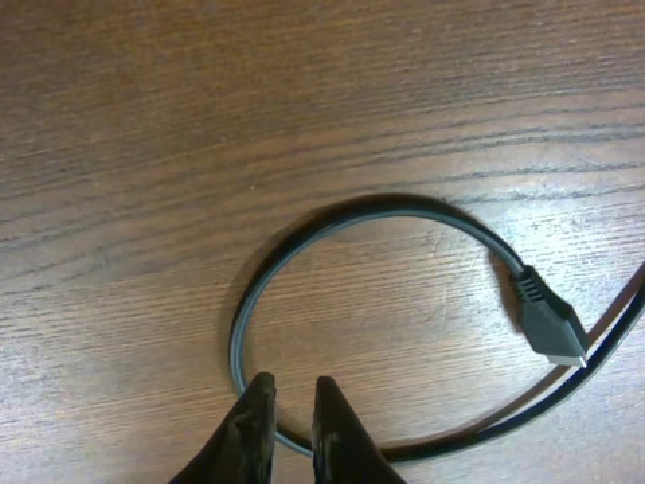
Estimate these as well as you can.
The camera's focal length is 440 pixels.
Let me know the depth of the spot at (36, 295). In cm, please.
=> 15.0 cm
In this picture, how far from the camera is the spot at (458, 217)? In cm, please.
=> 16.4 cm
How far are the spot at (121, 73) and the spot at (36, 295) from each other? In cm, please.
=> 8.4 cm
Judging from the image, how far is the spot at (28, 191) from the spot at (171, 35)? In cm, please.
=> 6.7 cm
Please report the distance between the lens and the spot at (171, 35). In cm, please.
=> 12.4 cm
